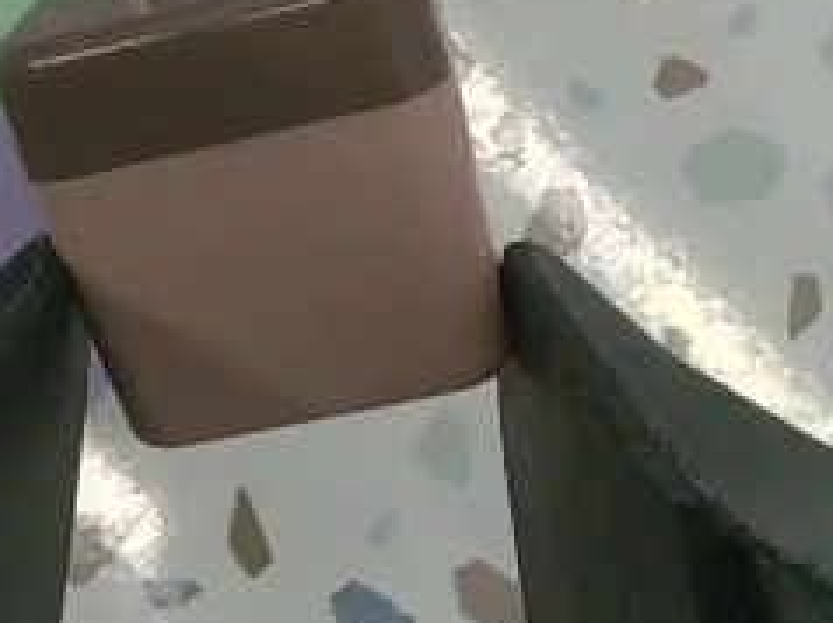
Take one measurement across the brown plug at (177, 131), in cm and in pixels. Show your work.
Actual size: about 3.9 cm
Opposite edges: (27, 164), (448, 74)
Size in the image = sqrt((448 - 27)^2 + (164 - 74)^2) = 431 px
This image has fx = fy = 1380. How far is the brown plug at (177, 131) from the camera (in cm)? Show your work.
Depth = focal length * actual size / size in the image = 1380 * 3.9 / 431 = 12.5 cm
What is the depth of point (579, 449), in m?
0.103
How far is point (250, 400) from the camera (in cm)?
13.4
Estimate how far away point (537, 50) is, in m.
0.289
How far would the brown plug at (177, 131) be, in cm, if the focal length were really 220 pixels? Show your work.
Depth = focal length * actual size / size in the image = 220 * 3.9 / 431 = 2.0 cm
